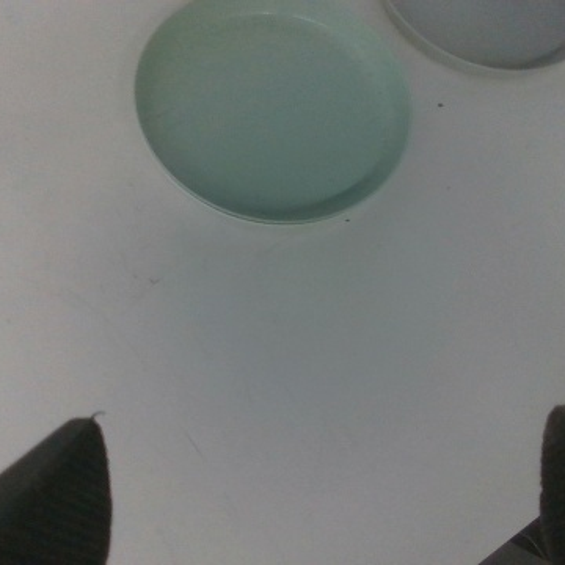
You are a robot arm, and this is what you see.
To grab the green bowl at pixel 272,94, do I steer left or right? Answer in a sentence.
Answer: To line up with the green bowl at pixel 272,94, the gripper must shift left.
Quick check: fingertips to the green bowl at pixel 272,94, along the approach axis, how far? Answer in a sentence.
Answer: Along the tool axis, the green bowl at pixel 272,94 sits beyond the tool tip by 15.9 inches.
